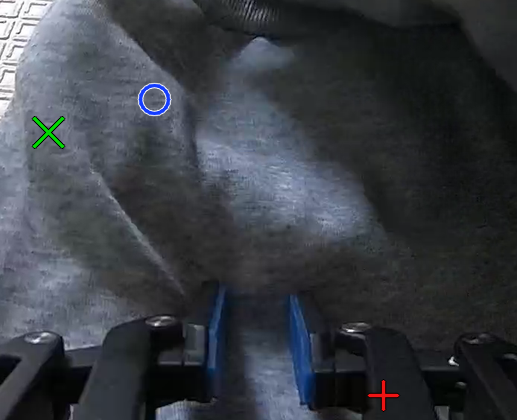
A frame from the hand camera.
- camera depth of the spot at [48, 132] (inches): 6
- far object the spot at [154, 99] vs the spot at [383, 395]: spot at [154, 99]
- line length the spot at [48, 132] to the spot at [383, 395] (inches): 5
